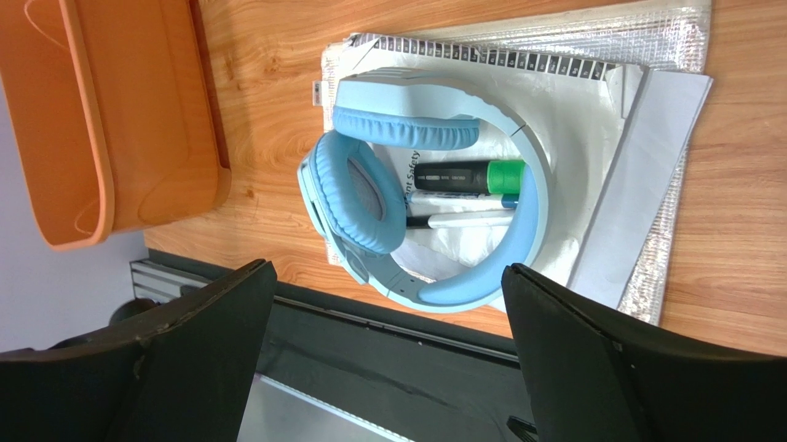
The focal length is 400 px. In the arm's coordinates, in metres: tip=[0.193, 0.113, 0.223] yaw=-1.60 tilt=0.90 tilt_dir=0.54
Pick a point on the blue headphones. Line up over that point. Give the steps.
Blue headphones: pixel (406, 108)
Going straight down, the gripper lands at: (521, 212)
Gap right in the picture: about -0.063 m
Gap up in the picture: about 0.072 m
Picture right, in the arm's axes = (cos(yaw), sin(yaw)) = (cos(-1.60), sin(-1.60)) = (-0.029, -1.000)
Picture up, in the arm's axes = (-sin(yaw), cos(yaw)) = (1.000, -0.029)
Move = gap right * picture right + gap up * picture up = -0.063 * (-0.029, -1.000) + 0.072 * (1.000, -0.029) = (0.074, 0.061) m
Goal = tip + move = (0.193, 0.113) + (0.074, 0.061) = (0.267, 0.174) m
Length of the move = sqrt(0.074^2 + 0.061^2) = 0.096 m
Lined up before moving (within 0.02 m)? 0.096 >= 0.02, so no
